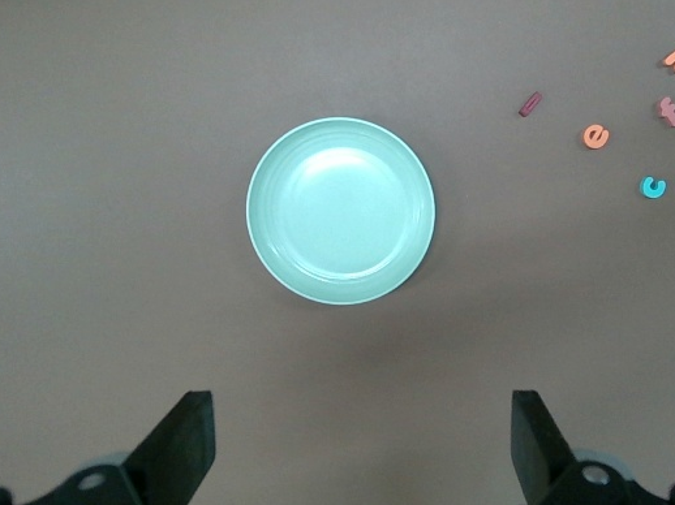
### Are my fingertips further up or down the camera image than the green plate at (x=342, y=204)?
down

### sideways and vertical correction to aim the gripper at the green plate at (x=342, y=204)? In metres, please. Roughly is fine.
0.05 to the left and 0.04 up

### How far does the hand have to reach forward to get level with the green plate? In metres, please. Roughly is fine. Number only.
0.39

